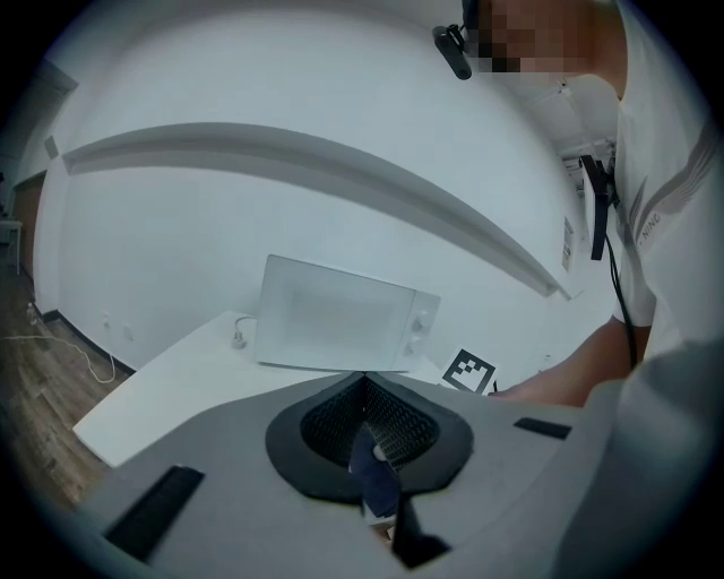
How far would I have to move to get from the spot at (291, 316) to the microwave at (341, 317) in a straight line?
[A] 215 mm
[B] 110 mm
[B]
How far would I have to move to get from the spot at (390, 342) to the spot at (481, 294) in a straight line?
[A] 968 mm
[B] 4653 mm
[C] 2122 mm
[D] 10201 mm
[A]
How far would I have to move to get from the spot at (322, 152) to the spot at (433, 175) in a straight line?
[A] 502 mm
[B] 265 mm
[A]
